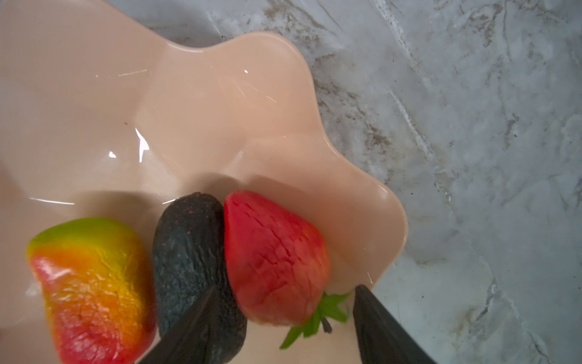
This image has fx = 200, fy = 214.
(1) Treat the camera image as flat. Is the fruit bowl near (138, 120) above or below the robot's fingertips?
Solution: above
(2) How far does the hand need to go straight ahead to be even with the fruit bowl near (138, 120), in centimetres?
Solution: 6.1
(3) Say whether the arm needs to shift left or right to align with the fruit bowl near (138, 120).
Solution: left
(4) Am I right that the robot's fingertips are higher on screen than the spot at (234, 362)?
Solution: yes
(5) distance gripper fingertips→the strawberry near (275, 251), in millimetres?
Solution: 19
